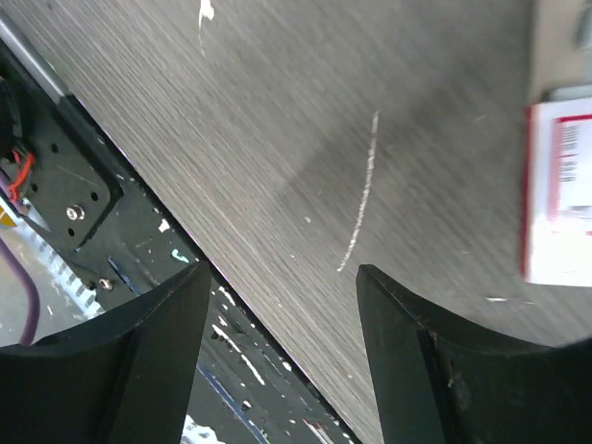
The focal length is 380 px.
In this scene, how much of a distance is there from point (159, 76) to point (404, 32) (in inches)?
4.97

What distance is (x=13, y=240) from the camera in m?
0.293

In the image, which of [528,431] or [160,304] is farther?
[160,304]

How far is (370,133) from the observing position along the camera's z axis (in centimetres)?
16.7

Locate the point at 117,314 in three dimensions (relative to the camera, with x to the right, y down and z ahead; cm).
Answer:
(-4.4, 2.3, 9.2)

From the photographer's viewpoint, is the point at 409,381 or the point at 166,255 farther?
the point at 166,255

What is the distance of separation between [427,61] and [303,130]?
0.060 meters

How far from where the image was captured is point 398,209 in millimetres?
173

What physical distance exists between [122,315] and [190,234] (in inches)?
5.37

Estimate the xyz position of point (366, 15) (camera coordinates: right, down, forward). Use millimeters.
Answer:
(29, -84, 154)

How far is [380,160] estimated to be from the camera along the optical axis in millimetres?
170

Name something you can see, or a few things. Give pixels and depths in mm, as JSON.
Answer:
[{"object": "red-pink label", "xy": [562, 185], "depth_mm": 146}]

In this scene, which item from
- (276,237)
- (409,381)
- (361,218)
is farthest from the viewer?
(276,237)

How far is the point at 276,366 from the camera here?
0.753 feet

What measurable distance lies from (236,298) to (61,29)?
18.7cm

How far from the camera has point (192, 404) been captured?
10.49 inches

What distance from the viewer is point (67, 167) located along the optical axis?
9.19 inches

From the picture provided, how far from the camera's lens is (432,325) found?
0.084m
